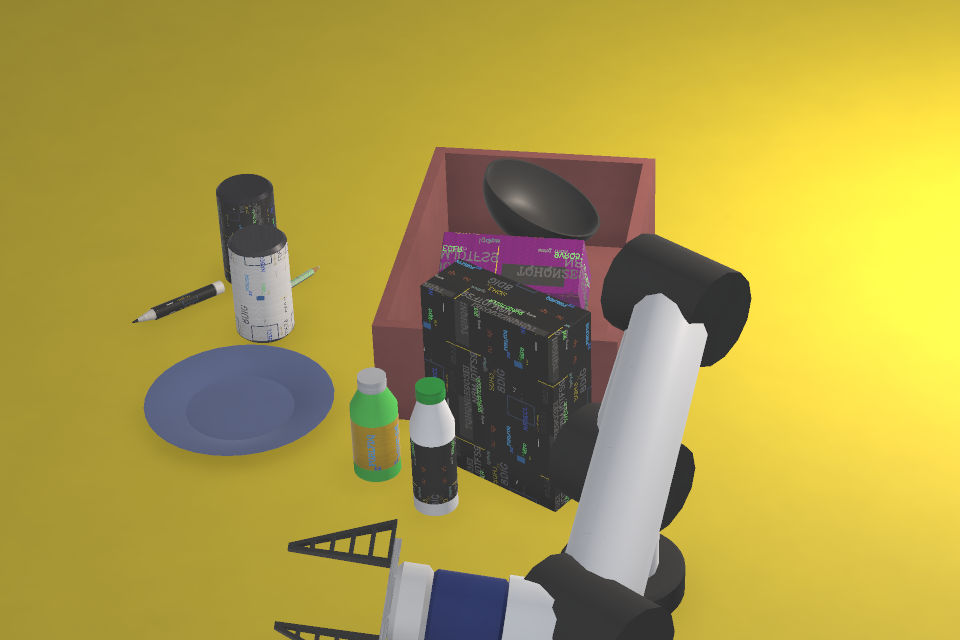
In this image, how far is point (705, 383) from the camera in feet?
8.709

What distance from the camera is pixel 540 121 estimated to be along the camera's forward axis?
315.2 centimetres

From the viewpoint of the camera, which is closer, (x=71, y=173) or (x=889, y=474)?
(x=889, y=474)

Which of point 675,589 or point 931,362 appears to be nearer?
point 675,589

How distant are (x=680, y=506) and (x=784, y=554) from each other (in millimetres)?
170

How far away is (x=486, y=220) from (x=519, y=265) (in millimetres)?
230

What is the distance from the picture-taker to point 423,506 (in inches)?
97.40

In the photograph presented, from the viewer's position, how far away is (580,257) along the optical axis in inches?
105.11

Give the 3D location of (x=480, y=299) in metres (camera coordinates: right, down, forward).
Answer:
(0.001, -0.020, 2.420)

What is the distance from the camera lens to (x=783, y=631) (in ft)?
7.588

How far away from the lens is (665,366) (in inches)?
84.26

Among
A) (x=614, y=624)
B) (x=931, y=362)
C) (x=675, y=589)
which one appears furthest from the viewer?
(x=931, y=362)

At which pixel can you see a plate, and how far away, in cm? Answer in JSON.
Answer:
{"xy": [239, 400], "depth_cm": 264.9}

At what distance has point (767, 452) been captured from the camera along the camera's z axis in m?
2.547

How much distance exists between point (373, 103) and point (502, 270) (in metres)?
0.603

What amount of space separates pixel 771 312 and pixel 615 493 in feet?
2.560

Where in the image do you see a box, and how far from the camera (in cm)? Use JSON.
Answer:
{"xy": [506, 373], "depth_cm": 242.3}

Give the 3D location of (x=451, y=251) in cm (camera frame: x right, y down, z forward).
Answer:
(-3.2, -7.6, 269.1)

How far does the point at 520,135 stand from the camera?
3.123 metres
